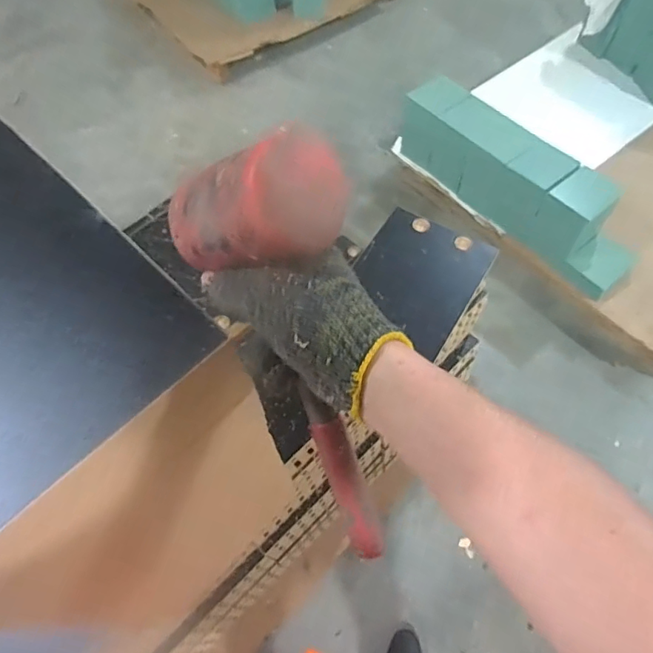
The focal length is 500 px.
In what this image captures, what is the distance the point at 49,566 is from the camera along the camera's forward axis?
34.2 centimetres

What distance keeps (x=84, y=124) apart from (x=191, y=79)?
1.700 ft

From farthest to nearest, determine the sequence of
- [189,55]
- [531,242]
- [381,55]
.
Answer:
[381,55], [189,55], [531,242]

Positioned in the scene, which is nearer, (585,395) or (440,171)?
(585,395)

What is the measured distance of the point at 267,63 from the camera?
91.97 inches

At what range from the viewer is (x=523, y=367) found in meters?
1.576

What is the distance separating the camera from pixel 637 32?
1910 mm

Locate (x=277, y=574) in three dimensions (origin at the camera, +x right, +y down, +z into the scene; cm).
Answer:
(-11.7, 58.9, 118.6)

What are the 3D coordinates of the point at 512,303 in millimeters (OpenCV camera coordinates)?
(588, -71, 1578)

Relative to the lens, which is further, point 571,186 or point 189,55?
point 189,55

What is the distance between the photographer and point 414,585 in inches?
50.61

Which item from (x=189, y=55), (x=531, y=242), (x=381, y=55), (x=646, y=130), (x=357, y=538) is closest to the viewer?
(x=357, y=538)

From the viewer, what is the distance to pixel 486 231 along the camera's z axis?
68.66 inches

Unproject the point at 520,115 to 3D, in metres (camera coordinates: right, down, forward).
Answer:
(0.743, -0.809, 1.918)

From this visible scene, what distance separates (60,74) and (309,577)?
240.8cm

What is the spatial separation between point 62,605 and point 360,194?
1811mm

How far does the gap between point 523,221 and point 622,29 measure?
1.015 metres

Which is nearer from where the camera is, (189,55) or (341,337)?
(341,337)

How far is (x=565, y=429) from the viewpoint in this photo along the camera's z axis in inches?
60.12

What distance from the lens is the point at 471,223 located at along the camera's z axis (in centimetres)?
175.4

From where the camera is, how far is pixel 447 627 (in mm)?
1253

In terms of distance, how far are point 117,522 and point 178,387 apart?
139 millimetres

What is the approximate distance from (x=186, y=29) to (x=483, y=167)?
164.7cm
